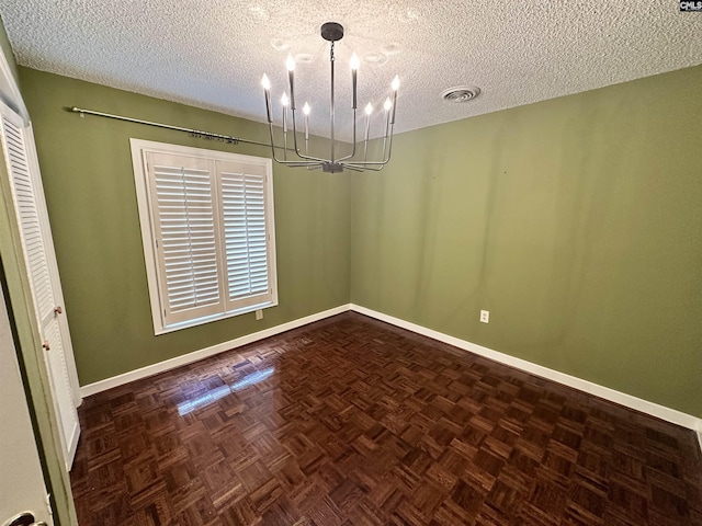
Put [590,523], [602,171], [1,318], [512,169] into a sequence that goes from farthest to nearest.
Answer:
[512,169], [602,171], [590,523], [1,318]

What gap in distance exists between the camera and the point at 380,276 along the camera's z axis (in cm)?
364

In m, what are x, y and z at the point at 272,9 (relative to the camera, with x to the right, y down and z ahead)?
(-0.36, -1.18, 1.30)

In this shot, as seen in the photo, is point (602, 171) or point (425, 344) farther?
point (425, 344)

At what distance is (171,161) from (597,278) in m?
3.49

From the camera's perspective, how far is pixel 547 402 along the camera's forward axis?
6.91ft

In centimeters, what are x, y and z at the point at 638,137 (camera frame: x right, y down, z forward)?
(195, -85, 189)

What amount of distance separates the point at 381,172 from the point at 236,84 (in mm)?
1853

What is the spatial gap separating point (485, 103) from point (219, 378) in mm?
3238

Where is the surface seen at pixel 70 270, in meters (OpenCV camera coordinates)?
(-2.01, 0.05, 2.00)

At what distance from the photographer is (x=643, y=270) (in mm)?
1943

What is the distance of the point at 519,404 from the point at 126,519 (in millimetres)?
2426

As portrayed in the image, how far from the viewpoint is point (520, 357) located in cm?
256

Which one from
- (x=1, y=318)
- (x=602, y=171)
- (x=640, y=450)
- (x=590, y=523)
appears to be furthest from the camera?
(x=602, y=171)

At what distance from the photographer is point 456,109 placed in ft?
8.09

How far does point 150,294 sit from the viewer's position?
2330 millimetres

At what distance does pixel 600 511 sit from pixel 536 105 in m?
2.67

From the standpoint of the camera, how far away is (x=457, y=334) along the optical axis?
297 centimetres

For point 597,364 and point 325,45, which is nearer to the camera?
point 325,45

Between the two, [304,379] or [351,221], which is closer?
[304,379]

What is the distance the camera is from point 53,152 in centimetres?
188

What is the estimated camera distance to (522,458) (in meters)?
1.62

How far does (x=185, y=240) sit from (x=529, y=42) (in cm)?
276
